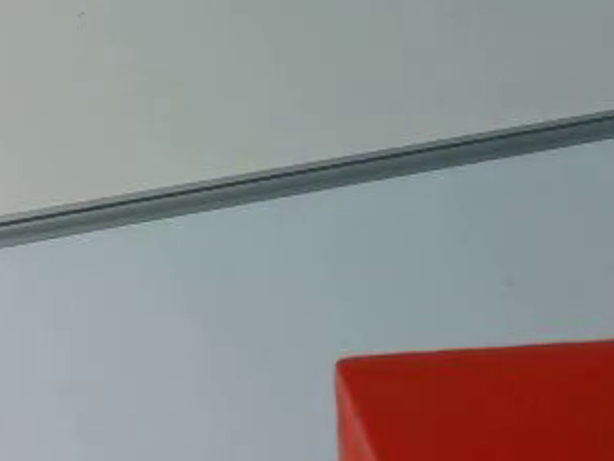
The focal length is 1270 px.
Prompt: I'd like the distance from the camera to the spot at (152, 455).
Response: 19.4 inches

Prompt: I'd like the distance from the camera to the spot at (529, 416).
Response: 4.7 inches

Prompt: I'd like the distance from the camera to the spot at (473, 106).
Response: 25.5 inches

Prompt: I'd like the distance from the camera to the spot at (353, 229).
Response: 22.9 inches

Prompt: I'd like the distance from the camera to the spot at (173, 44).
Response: 25.4 inches

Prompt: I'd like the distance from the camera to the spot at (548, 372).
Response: 5.1 inches

